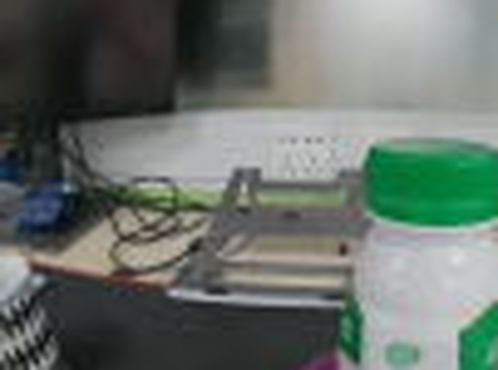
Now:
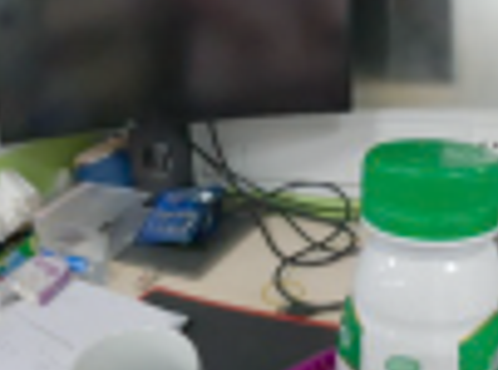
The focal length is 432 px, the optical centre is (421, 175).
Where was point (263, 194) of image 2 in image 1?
[114, 189]
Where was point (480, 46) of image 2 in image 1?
[284, 55]
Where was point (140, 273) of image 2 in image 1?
[19, 251]
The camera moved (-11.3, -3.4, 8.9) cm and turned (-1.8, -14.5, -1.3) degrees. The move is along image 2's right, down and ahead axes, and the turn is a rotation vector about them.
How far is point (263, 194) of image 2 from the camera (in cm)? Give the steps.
Match in image 1: (114, 189)
Lens distortion: too large to triangulate
Depth by eye: about 57.3 cm
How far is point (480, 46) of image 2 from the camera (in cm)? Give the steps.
Match in image 1: (284, 55)
Lens distortion: too large to triangulate
Depth by eye: about 50.3 cm
